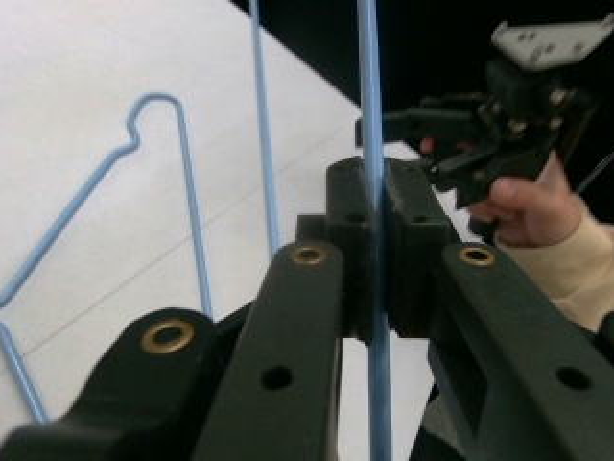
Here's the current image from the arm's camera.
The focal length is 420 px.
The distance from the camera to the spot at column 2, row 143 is 271 mm.
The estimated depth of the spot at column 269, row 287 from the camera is 71 mm.
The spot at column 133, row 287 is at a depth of 250 mm.
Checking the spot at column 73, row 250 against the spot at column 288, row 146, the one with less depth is the spot at column 73, row 250.
